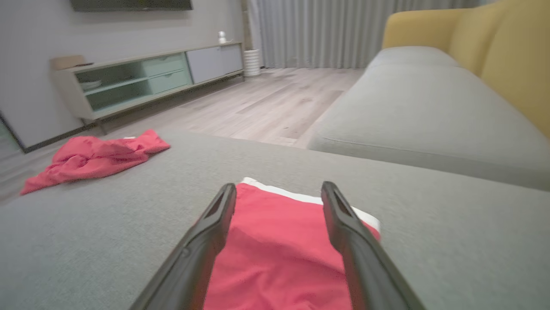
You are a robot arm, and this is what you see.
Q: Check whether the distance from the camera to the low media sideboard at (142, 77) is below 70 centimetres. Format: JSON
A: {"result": false}
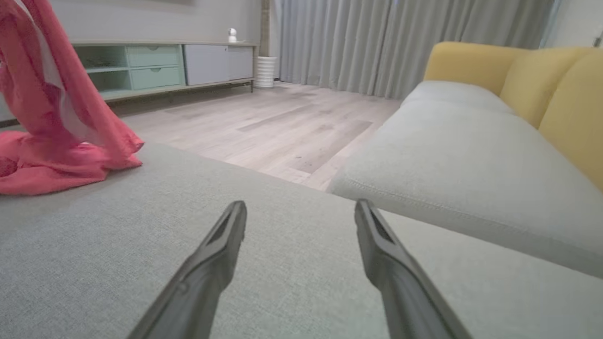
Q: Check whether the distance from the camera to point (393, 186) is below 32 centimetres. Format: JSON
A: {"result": false}
